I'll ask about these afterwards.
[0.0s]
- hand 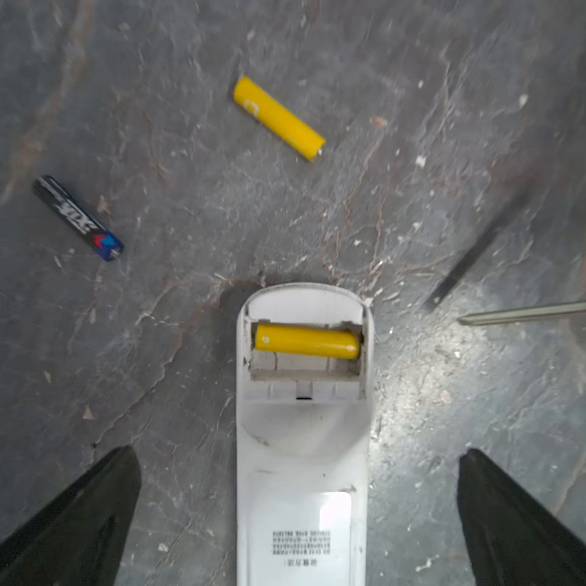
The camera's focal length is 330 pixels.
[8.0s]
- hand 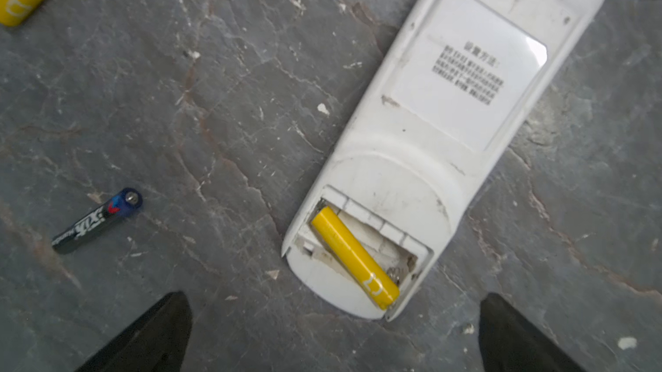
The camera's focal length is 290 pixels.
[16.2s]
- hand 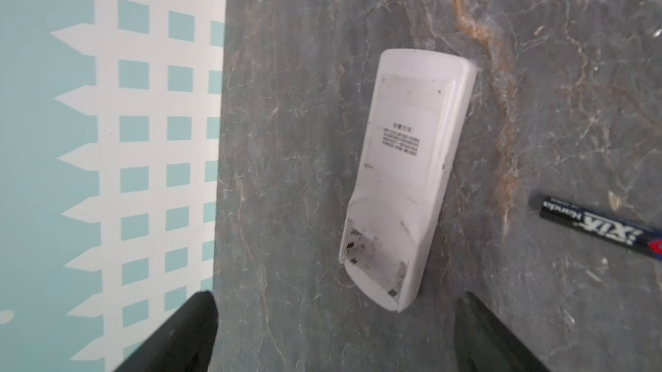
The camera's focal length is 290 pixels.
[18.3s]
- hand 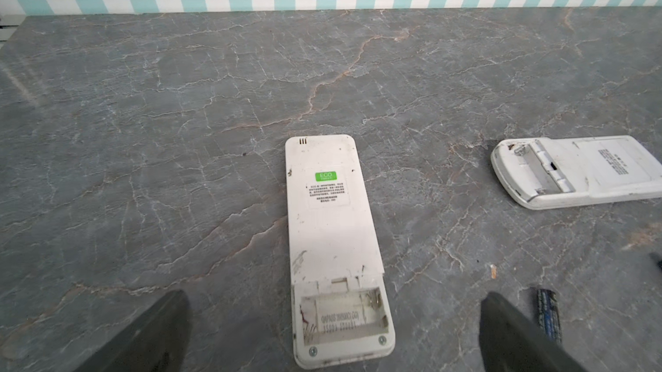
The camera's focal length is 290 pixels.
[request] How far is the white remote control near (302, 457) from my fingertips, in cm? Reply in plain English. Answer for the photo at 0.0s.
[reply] Around 4.6 cm, I'd say.
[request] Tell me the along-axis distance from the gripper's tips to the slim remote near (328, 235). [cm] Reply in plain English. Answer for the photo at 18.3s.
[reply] It's 7.8 cm.
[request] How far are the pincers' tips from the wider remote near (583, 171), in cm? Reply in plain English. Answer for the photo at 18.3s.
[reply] About 25.0 cm.
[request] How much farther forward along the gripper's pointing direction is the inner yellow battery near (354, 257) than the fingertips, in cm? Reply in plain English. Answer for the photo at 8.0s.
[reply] That'd be 2.4 cm.
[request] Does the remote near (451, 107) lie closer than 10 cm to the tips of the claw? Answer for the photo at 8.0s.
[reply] Yes
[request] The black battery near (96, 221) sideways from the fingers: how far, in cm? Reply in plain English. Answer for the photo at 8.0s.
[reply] For the black battery near (96, 221): 10.1 cm to the left.
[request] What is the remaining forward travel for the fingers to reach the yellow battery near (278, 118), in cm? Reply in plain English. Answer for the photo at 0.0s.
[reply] About 9.3 cm, forward only.
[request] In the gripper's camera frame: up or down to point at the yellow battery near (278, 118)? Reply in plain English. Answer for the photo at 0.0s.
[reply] Up, toward the yellow battery near (278, 118).
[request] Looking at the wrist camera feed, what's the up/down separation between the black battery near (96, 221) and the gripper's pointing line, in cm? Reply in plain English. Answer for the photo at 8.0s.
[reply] That's 0.2 cm up, gripper frame.
